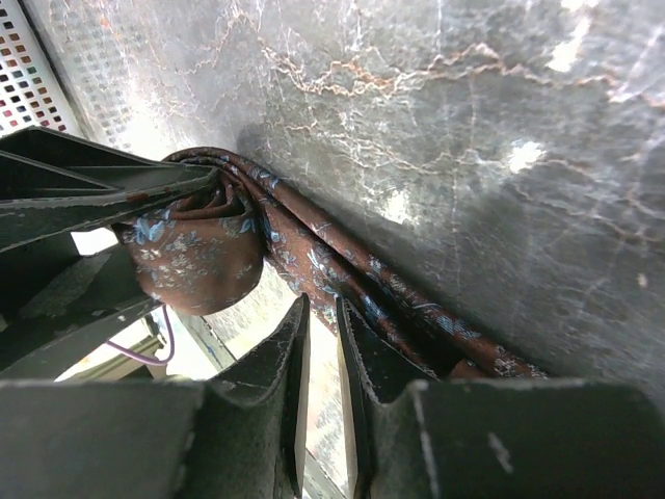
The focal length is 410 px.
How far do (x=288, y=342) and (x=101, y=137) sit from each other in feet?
1.35

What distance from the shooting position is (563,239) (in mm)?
75

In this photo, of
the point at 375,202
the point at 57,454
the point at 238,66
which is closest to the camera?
the point at 57,454

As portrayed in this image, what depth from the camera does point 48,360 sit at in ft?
0.49

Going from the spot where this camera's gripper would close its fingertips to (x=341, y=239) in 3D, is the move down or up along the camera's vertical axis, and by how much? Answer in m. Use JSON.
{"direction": "up", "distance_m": 0.024}

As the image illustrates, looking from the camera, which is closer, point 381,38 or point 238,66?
point 381,38

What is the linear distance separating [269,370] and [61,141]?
147 mm

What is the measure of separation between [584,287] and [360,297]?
0.07 m

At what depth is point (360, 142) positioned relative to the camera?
0.349 feet

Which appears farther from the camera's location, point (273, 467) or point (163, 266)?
point (163, 266)

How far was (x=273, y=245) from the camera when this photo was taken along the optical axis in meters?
0.17

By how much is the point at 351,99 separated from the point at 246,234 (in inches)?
2.96

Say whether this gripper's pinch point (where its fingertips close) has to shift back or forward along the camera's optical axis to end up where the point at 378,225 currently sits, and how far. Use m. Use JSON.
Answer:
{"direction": "back", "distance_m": 0.032}

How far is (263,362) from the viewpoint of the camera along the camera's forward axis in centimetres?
8.9

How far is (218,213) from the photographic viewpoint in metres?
0.15

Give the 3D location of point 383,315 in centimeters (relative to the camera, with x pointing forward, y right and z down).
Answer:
(12.4, 1.6, 2.0)

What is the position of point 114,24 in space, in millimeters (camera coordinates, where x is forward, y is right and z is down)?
(214, -115, -120)

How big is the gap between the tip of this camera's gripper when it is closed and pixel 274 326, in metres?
0.11

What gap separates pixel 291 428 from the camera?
2.95 inches

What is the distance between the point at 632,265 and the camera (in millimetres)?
67

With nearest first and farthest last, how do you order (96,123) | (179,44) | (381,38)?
(381,38)
(179,44)
(96,123)

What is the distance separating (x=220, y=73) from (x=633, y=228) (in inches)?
5.37

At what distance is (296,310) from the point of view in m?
0.13

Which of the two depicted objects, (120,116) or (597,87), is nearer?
(597,87)

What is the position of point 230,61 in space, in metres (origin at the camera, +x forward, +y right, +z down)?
(0.138, -0.034, -0.065)

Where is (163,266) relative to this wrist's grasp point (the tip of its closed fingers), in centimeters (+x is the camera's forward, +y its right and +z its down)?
(0.0, -5.9, -1.5)

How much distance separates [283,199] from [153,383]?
11.4cm
